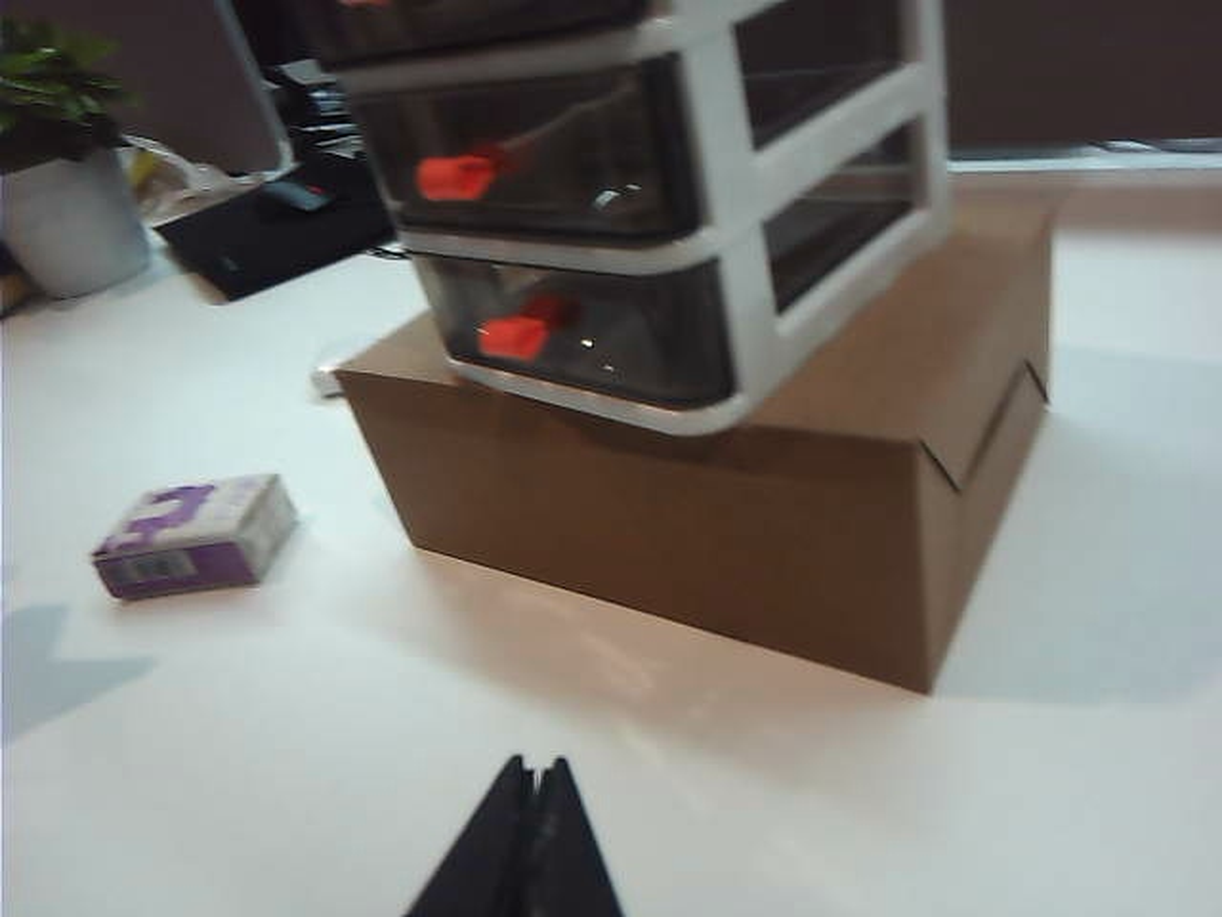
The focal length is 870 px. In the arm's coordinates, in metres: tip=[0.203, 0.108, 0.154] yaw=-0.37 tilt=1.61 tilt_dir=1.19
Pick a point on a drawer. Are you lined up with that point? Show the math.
Drawer: at (642, 339)
Where the gripper would land if it went straight down: below the picture
Error right in the picture ≈ 0.009 m
Error up in the picture ≈ 0.174 m
Picture right, in the arm's axes = (cos(yaw), sin(yaw)) = (cos(-0.37), sin(-0.37)) = (0.932, -0.362)
Picture up, in the arm's axes = (-sin(yaw), cos(yaw)) = (0.362, 0.932)
Move = error right × picture right + error up × picture up = 0.009 × (0.932, -0.362) + 0.174 × (0.362, 0.932) = (0.071, 0.159) m
Goal = tip + move = (0.203, 0.108) + (0.071, 0.159) = (0.274, 0.267) m
Distance to move = √(0.071² + 0.159²) = 0.174 m
Lined up (within 0.02 m)? 0.174 ≥ 0.02, so no
